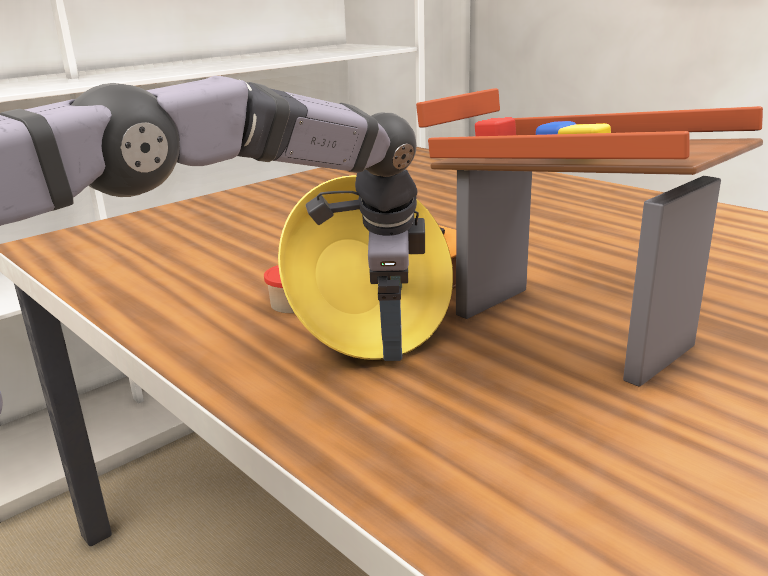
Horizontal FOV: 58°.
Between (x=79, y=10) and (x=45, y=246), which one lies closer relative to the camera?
(x=45, y=246)

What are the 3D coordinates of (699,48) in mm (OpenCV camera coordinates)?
(1122, -852, 2482)

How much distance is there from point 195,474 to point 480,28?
2.279 meters

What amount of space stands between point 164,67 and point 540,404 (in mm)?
1652

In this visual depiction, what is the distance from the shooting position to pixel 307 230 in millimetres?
988

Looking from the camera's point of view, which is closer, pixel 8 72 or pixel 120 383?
pixel 8 72

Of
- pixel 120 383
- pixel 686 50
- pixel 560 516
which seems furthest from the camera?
pixel 686 50

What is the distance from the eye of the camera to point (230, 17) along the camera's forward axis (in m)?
2.295

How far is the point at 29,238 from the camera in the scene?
1.483 metres

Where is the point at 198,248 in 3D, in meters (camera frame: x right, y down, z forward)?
(-0.369, -0.079, 1.388)

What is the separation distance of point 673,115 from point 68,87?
1.385m

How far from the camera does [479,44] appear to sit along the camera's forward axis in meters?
3.176

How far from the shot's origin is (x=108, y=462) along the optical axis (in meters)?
1.983

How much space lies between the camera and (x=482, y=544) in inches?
24.87

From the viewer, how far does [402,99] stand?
3.020 metres

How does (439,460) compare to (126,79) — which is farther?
(126,79)

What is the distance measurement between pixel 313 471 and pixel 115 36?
1777 millimetres

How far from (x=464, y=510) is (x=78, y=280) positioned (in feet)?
2.901

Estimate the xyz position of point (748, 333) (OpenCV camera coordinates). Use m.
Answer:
(0.513, 0.064, 0.982)

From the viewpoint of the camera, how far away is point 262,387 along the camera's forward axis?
894 millimetres

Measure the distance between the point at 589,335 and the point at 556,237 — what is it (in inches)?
16.49

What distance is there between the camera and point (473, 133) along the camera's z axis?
3.356 meters

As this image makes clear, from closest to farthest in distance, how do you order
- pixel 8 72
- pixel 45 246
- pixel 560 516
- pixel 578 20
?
pixel 560 516, pixel 45 246, pixel 8 72, pixel 578 20
